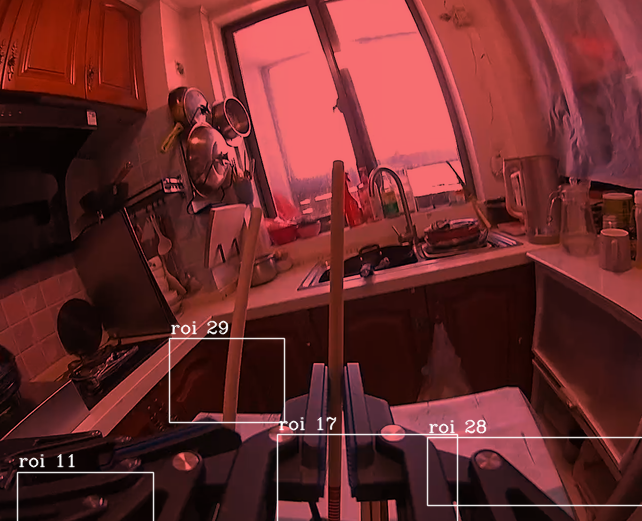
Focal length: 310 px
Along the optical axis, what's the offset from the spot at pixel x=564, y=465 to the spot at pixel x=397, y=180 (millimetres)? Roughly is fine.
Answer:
614
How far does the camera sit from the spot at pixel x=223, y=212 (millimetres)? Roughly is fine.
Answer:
1127
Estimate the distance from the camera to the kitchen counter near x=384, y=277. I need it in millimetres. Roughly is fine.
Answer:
909
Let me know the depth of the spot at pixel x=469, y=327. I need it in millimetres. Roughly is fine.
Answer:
864
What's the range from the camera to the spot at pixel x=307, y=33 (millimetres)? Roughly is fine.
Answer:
1371
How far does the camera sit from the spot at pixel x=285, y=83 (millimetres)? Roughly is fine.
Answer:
1475
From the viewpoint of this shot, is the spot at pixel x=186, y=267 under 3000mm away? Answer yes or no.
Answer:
yes
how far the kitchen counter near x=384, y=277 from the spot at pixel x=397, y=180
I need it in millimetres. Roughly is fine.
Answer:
482
